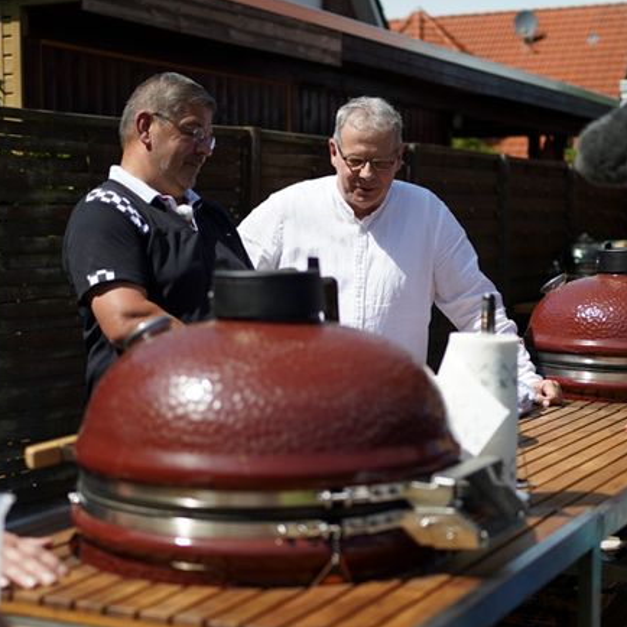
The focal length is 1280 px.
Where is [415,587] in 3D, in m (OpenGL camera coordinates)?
(0.16, -0.43, -1.98)

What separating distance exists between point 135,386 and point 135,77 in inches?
377

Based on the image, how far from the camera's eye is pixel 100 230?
3.33 metres

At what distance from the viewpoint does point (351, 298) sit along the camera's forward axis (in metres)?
4.28

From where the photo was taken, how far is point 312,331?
2052 millimetres

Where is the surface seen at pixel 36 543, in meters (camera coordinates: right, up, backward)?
(-0.46, -0.38, -2.14)

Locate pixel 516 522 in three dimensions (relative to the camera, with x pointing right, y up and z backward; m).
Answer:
(0.37, -0.38, -2.29)

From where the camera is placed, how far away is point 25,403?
634 cm

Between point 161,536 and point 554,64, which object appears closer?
point 161,536

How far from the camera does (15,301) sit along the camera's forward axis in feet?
20.6

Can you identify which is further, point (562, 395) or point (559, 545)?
point (562, 395)

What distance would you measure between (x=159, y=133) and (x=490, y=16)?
33297mm

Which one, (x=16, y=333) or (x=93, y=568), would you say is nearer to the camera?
(x=93, y=568)

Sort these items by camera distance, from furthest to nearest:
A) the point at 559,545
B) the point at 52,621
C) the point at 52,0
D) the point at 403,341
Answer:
the point at 52,0, the point at 403,341, the point at 559,545, the point at 52,621

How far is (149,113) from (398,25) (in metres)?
31.1

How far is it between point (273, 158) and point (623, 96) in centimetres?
340

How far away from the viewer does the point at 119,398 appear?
199 centimetres

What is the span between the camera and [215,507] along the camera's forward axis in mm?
1882

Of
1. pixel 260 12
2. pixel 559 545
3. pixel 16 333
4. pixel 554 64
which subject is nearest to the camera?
pixel 559 545

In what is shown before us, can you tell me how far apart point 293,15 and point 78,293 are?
852cm

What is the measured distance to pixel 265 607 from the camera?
1.86m

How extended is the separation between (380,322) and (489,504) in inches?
86.1

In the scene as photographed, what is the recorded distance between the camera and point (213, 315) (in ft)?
7.16
